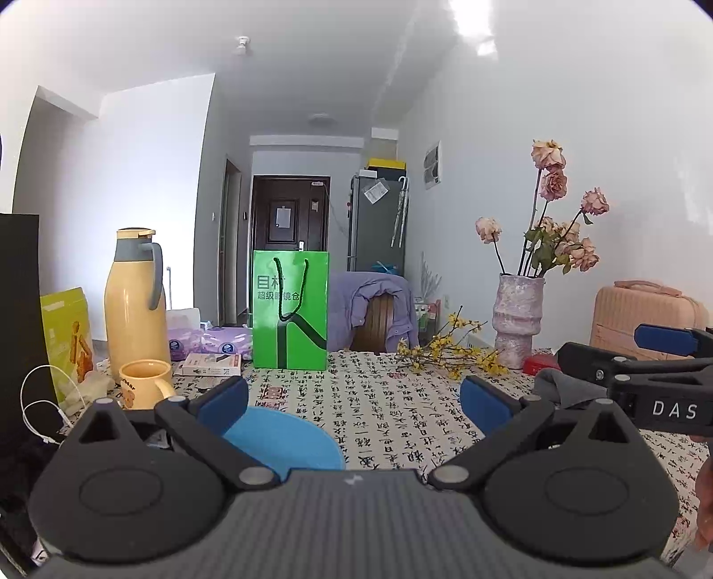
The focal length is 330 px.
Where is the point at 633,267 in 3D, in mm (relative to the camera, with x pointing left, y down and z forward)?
(-769, -80, 680)

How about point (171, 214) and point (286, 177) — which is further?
point (286, 177)

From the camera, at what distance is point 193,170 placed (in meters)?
2.500

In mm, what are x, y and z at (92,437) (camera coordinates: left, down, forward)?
(72, 39, 64)

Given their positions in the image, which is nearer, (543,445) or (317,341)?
(543,445)

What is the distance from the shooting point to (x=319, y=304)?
0.720m

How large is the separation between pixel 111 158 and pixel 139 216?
0.731 m

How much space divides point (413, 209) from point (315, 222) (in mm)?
2187

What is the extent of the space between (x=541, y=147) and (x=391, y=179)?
9.029ft

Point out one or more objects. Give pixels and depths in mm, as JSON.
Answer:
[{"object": "yellow mug", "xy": [145, 383], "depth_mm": 417}, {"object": "blue bowl", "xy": [285, 441], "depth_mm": 259}]

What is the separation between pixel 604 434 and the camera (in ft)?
0.237

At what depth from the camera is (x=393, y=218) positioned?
126.43 inches

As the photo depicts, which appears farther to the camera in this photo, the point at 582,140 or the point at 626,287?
the point at 582,140

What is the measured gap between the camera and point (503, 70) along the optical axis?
4.137 ft

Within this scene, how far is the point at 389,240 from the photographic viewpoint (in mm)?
3248

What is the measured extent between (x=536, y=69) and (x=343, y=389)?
143.8cm

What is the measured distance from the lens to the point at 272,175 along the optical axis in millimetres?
4620

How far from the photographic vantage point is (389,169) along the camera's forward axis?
10.641 ft
